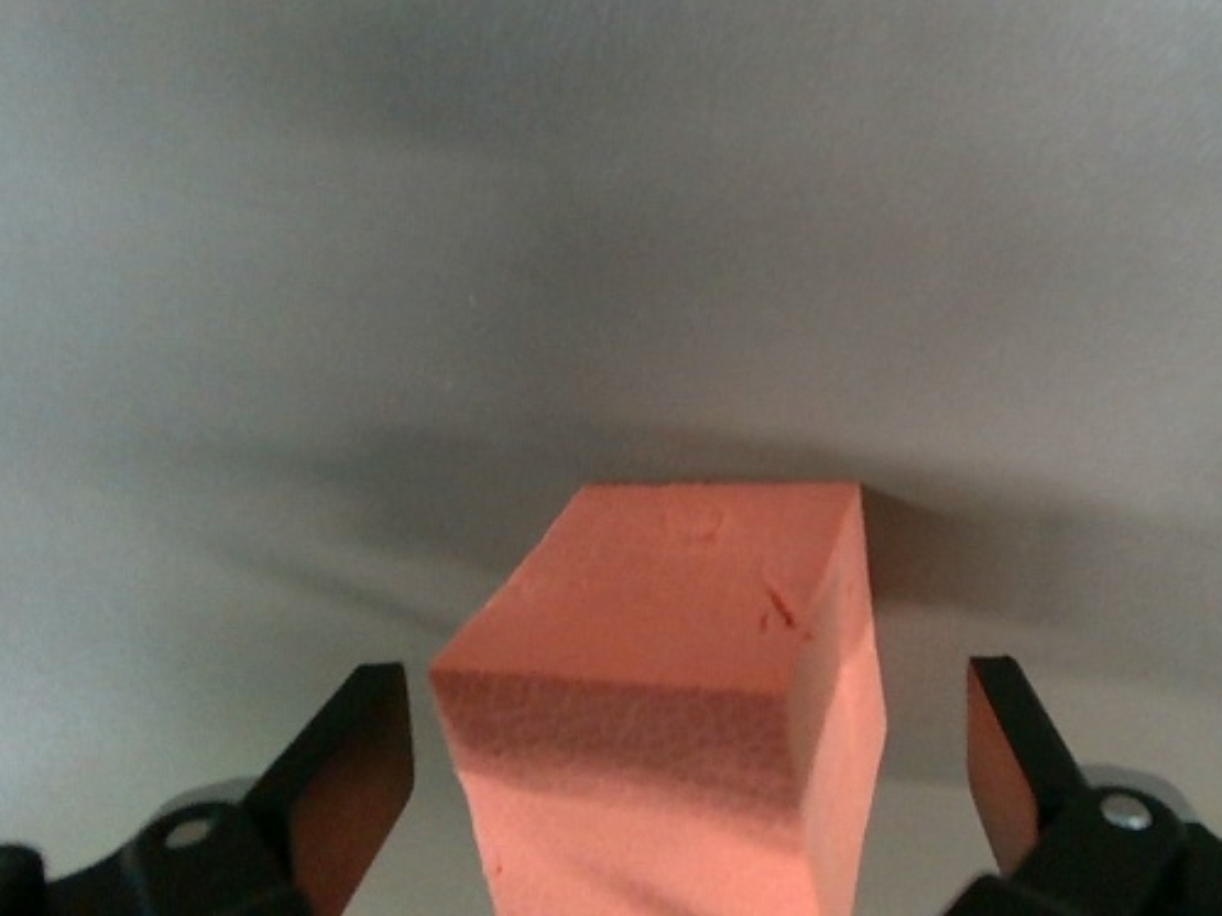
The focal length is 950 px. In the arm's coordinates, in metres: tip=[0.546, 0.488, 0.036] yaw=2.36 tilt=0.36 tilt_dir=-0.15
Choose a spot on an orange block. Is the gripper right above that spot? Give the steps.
Orange block: pixel (677, 699)
Where the gripper would land: (690, 676)
Offset right in the image ≈ 0.010 m
Offset up in the image ≈ 0.023 m, ignoring height (the point only appears below the landing spot because of the viewpoint)
Image right, in the arm's axes = (cos(yaw), sin(yaw)) = (cos(2.36), sin(2.36)) = (-0.710, 0.704)
Image up, in the arm's axes = (-sin(yaw), cos(yaw)) = (-0.704, -0.710)
Move = offset right × image right + offset up × image up = 0.010 × (-0.710, 0.704) + 0.023 × (-0.704, -0.710) = (-0.023, -0.009) m
Goal = tip + move = (0.546, 0.488) + (-0.023, -0.009) = (0.523, 0.479) m
Distance to move = √((-0.023)² + (-0.009)²) = 0.025 m
Lined up (within 0.02 m)? 0.025 ≥ 0.02, so no
